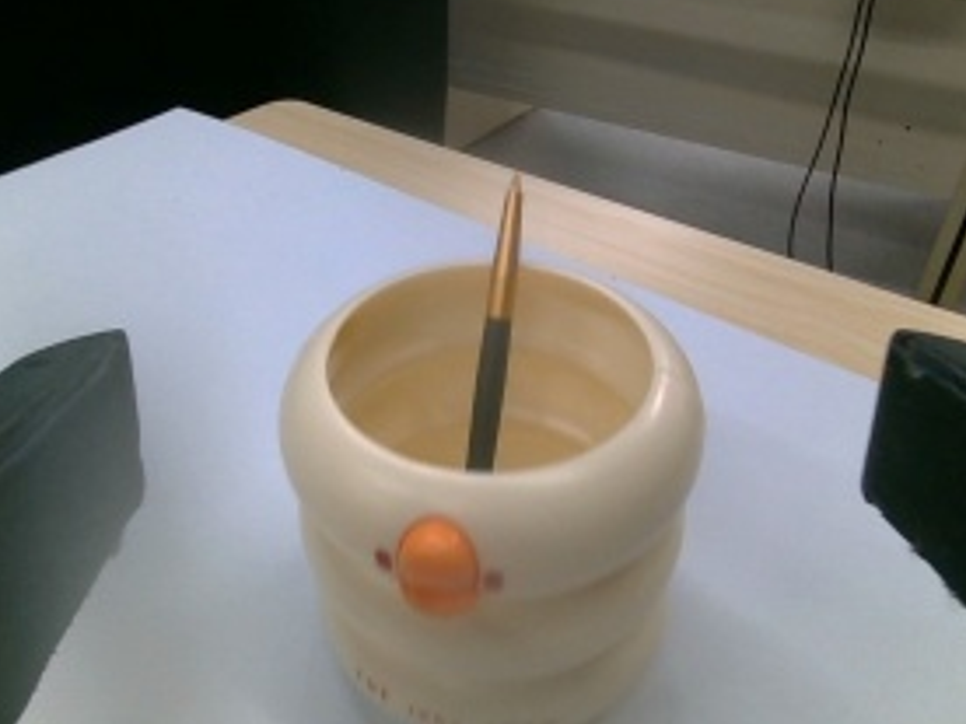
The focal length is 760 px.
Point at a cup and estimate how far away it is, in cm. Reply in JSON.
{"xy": [495, 494], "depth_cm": 14.9}
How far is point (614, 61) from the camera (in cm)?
149.1
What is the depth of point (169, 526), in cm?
26.8
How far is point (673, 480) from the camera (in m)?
0.16
